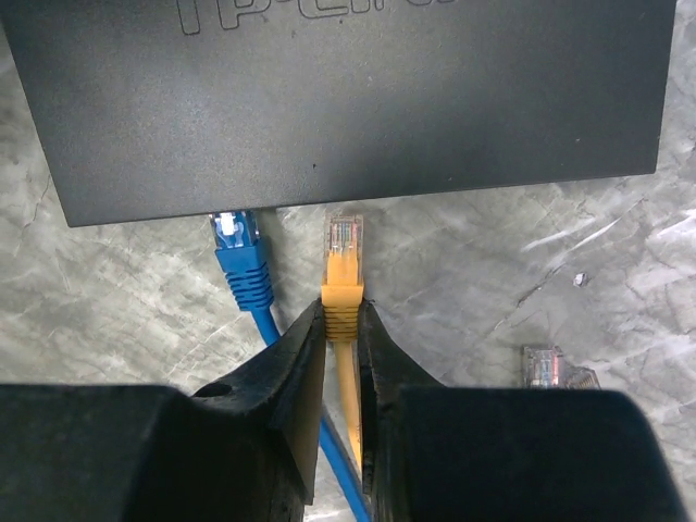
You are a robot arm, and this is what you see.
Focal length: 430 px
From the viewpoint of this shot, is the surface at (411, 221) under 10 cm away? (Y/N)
N.
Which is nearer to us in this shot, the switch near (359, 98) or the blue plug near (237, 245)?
The switch.
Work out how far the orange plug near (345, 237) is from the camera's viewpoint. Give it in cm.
~13.3 cm.
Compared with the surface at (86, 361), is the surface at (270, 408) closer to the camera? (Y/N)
Y.
